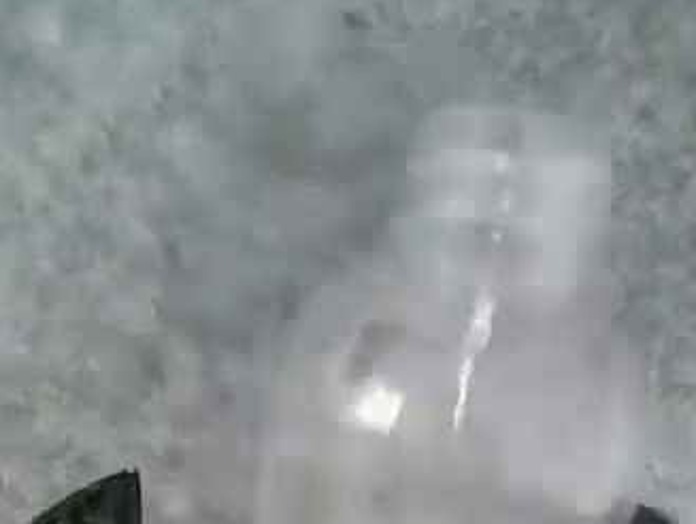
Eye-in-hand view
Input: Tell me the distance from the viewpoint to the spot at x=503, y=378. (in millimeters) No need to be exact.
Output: 130
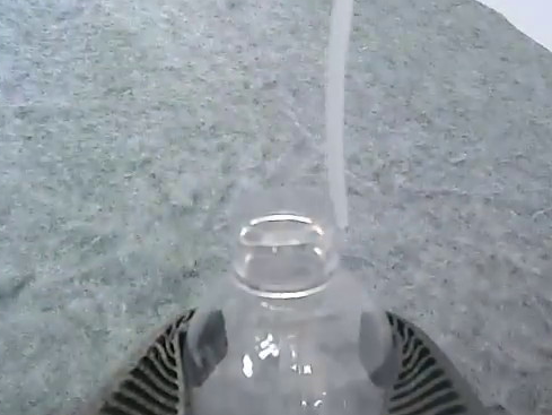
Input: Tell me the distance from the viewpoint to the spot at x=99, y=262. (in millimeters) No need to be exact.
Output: 248
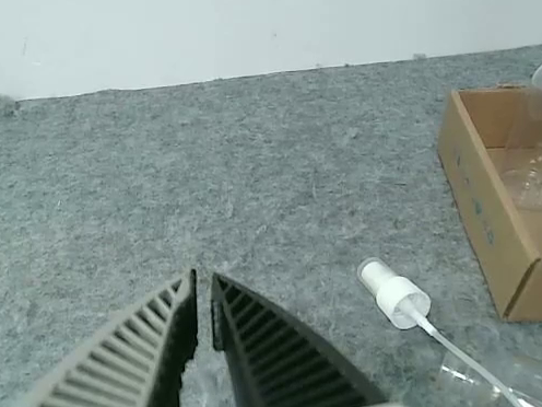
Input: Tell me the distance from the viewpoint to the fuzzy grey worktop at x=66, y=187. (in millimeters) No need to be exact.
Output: 458
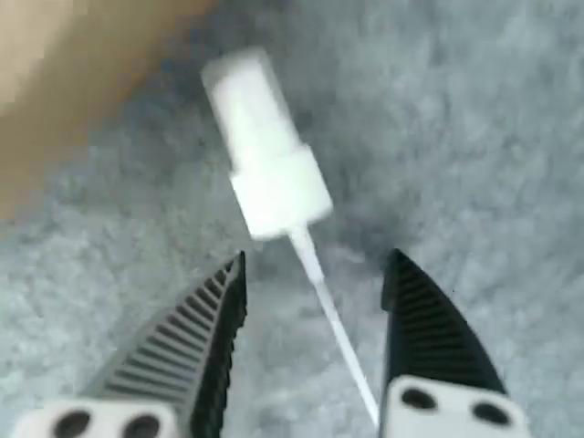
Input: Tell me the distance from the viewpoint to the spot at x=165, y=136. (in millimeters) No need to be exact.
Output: 132
